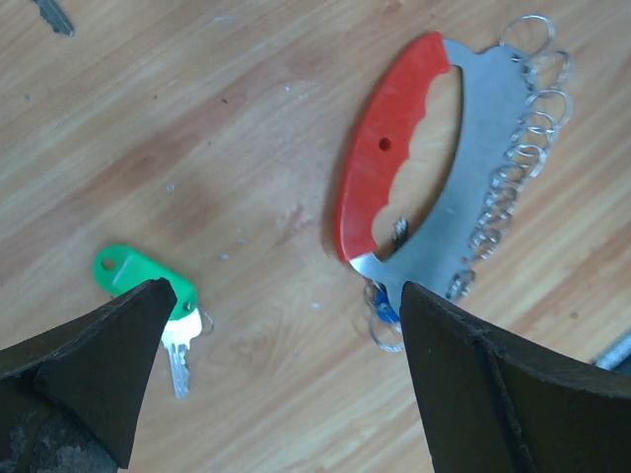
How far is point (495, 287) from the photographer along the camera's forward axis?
258mm

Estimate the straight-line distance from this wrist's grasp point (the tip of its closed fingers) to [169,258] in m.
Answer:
0.069

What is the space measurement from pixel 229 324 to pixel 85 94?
0.120 meters

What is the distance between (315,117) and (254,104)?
0.097ft

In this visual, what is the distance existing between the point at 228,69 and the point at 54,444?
156mm

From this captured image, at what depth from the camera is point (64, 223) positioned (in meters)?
0.173

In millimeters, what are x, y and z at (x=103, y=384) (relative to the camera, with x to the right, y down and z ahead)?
(-49, 34, 94)

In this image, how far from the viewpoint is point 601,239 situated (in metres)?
0.279

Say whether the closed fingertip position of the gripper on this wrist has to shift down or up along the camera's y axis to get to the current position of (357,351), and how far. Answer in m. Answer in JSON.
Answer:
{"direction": "down", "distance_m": 0.044}

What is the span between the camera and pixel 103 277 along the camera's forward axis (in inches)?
7.05

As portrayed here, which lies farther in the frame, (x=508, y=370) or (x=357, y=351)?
(x=357, y=351)

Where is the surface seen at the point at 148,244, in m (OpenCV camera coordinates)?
(-0.075, 0.004, 0.186)

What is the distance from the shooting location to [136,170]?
0.585ft

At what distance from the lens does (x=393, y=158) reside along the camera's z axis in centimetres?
21.1

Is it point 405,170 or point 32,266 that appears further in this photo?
point 405,170

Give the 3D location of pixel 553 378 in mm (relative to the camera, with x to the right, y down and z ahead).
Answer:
(42, 25, 77)

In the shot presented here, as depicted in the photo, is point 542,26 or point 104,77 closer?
point 104,77

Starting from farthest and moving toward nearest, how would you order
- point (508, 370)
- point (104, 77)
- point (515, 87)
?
1. point (515, 87)
2. point (104, 77)
3. point (508, 370)

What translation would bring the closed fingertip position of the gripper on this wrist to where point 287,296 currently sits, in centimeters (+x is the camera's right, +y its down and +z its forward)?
(-0.2, 1.1, 6.5)

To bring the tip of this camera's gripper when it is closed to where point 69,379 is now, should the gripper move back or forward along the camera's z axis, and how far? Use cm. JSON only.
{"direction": "back", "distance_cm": 7.0}

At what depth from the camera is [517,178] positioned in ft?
0.809

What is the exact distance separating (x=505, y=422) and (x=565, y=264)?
0.746 ft

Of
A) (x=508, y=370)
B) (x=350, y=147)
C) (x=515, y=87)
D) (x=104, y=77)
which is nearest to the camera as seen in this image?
(x=508, y=370)

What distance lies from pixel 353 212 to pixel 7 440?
16.5 centimetres

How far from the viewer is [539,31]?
0.762 feet

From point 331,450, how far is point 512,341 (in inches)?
6.86

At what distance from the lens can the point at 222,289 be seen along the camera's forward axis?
0.662 ft
